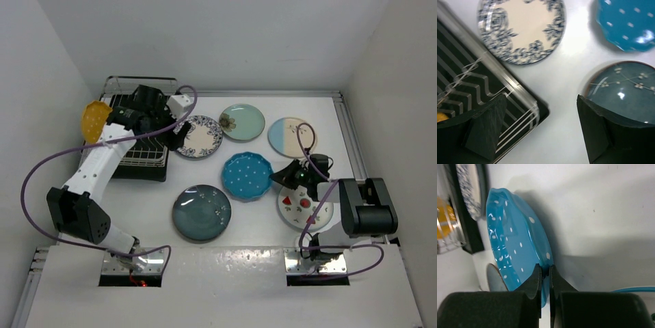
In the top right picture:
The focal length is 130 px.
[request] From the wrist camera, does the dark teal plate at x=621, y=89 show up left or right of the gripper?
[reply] My answer: right.
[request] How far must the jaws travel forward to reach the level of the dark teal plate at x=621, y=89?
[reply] About 12.8 cm.
